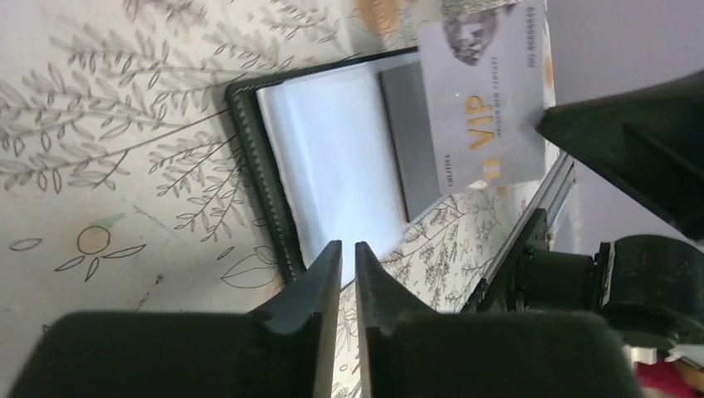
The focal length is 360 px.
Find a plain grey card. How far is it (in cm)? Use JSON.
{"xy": [402, 79], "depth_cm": 19.8}
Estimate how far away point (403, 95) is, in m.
0.199
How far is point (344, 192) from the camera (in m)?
0.165
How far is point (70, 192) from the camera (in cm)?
9.9
